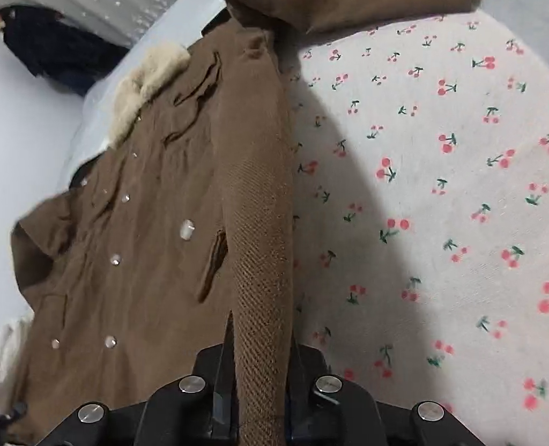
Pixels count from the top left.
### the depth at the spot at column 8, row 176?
Roughly 1503 millimetres from the viewpoint.

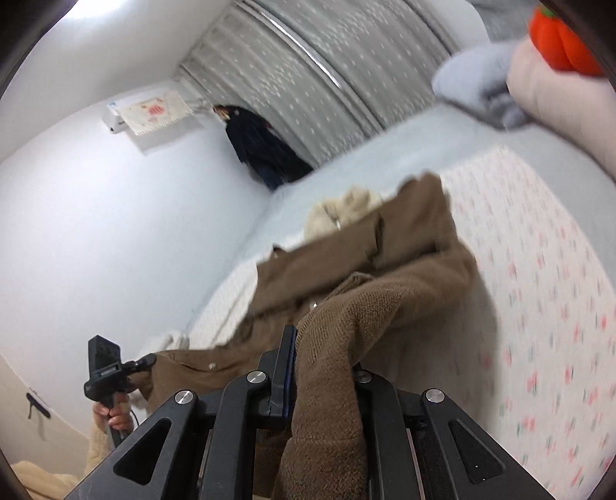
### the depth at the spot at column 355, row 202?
Roughly 576 millimetres from the viewpoint.

